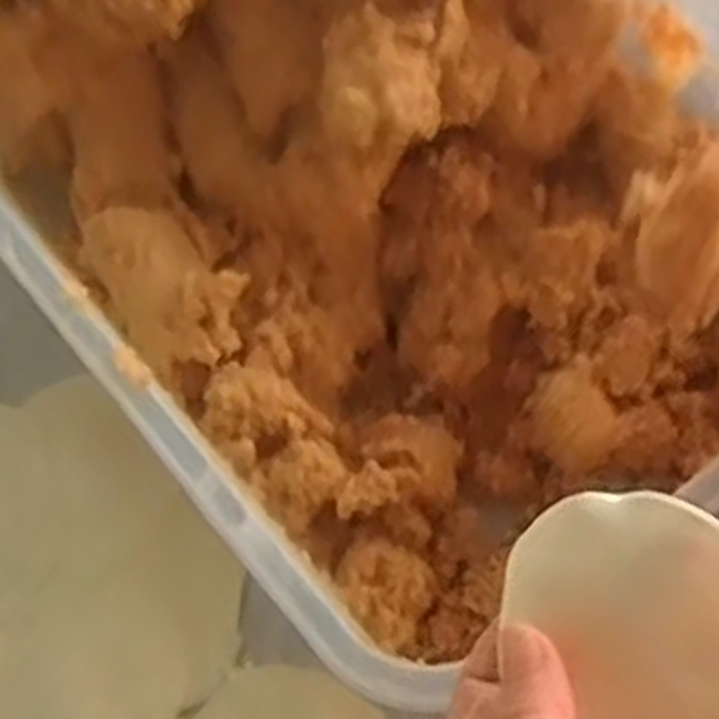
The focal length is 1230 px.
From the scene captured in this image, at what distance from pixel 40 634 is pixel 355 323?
7.20 inches

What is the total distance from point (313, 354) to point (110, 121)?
128mm

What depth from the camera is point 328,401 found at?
1.682 feet

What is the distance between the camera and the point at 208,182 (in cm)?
52.3

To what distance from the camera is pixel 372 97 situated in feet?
1.53

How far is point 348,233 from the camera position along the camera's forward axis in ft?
1.68

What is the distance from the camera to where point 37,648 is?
0.52 meters

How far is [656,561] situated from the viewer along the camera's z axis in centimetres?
31.5

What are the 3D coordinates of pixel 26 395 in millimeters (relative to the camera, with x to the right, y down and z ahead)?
(-146, 17, 559)

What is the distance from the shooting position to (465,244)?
51.9cm

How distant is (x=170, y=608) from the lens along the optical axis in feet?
1.70

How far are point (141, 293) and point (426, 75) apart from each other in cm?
13.9

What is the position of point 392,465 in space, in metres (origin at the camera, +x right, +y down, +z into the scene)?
(0.014, 0.042, 0.490)

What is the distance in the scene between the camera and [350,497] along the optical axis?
481mm

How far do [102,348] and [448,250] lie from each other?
158 mm

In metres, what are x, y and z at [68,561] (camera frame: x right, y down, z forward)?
(-0.121, 0.085, 0.527)
